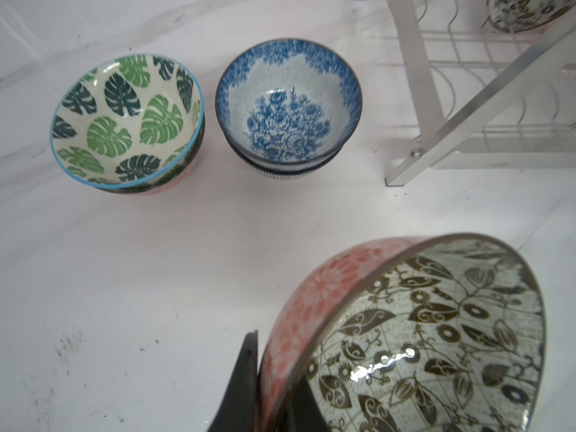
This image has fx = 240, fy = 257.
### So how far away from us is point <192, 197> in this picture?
23.7 centimeters

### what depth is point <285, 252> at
23.5 centimeters

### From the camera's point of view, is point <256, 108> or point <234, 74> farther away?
Point <256, 108>

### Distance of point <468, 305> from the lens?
11.5 centimeters

